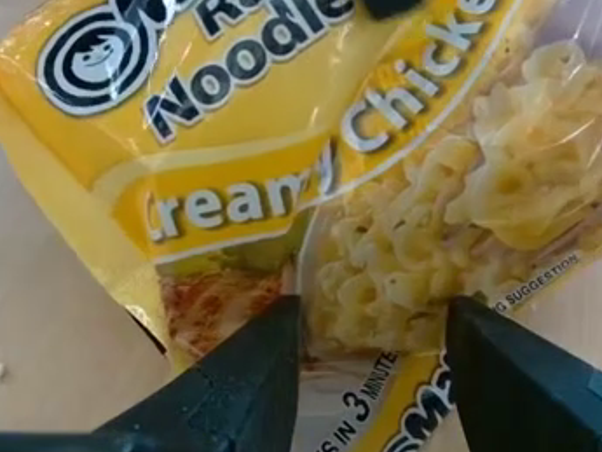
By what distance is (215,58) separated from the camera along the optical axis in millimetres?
99

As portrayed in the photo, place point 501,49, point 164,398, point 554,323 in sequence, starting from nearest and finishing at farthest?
point 164,398 < point 501,49 < point 554,323

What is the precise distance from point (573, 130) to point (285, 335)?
0.060 m

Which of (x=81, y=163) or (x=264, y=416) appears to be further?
(x=81, y=163)

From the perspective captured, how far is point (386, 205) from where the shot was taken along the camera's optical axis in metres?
0.098

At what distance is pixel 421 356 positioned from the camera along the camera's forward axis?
106 mm

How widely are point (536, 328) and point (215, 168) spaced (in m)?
0.080

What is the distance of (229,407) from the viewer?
64 millimetres

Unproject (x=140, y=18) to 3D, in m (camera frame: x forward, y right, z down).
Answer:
(0.102, -0.029, -0.038)

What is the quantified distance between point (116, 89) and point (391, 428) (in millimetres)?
80

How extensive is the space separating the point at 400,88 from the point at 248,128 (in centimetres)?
2.7

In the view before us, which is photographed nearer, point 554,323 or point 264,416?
point 264,416

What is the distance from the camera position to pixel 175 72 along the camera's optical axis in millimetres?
99

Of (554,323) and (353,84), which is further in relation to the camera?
(554,323)

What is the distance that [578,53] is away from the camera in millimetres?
96

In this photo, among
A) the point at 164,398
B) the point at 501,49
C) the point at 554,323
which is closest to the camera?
the point at 164,398

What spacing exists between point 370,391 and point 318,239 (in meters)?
0.031

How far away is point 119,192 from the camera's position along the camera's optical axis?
0.103m

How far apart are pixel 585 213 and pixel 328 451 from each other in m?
0.064

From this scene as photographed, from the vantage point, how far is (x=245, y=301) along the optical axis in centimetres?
10.4

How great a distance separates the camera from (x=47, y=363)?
0.416 ft

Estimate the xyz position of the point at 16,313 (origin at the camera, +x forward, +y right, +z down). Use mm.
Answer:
(135, -67, 21)

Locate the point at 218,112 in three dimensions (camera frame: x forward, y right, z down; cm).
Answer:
(9.8, -1.4, -2.0)
